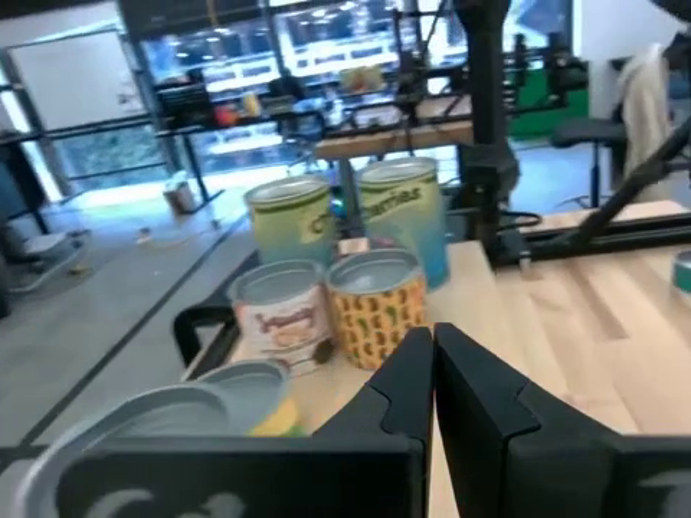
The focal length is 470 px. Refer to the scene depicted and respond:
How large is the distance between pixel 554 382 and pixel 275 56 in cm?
436.3

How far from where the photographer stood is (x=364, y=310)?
27.8 centimetres

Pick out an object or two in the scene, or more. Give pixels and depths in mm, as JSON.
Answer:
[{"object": "cans", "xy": [380, 301], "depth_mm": 274}]

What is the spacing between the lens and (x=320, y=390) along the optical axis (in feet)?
0.953

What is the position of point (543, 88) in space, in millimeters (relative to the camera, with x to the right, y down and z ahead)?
(911, -785, 2069)

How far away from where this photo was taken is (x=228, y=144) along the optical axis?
469.4 cm

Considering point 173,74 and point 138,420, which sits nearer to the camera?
point 138,420

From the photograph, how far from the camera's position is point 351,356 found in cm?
30.3

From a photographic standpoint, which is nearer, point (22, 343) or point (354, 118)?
point (354, 118)

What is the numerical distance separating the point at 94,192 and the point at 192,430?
5644 mm

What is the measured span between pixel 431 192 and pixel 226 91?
4.241 meters

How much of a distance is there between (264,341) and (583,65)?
178.5 centimetres

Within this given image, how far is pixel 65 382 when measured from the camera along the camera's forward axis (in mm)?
2252

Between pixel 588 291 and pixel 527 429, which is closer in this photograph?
pixel 527 429

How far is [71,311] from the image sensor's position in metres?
2.968

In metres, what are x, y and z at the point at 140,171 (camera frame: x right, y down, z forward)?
(-2.094, -0.894, 4.978)

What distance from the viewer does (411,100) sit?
1974 mm

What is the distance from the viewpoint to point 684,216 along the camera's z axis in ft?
2.240
